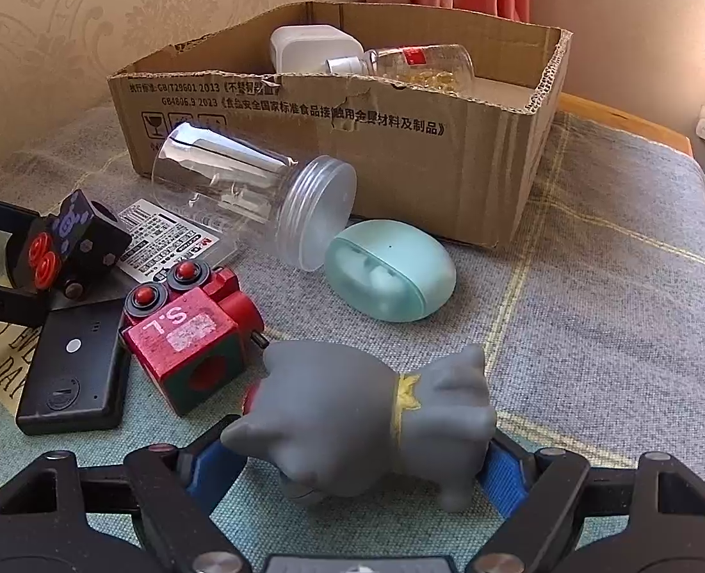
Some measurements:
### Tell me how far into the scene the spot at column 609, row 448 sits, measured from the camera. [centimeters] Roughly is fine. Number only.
15

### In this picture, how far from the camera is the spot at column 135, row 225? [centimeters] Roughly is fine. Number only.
24

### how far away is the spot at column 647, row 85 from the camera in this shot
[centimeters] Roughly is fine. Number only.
110

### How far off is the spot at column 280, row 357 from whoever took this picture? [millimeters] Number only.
129

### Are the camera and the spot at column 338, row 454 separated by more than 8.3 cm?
yes

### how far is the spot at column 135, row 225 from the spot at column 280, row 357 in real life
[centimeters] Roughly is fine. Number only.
16

